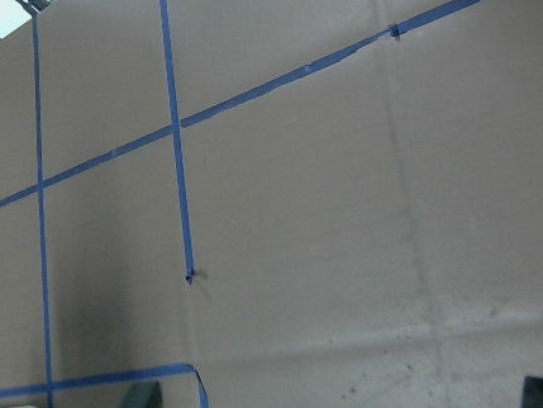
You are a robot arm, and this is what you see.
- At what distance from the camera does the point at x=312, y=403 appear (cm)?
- 49.0 cm
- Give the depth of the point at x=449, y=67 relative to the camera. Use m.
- 0.445 m
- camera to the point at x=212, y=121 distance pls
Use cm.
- 58.8 cm
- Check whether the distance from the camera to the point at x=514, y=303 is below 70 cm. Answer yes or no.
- yes
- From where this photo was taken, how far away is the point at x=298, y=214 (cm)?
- 51.5 cm
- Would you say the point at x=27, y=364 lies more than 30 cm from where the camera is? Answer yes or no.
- yes
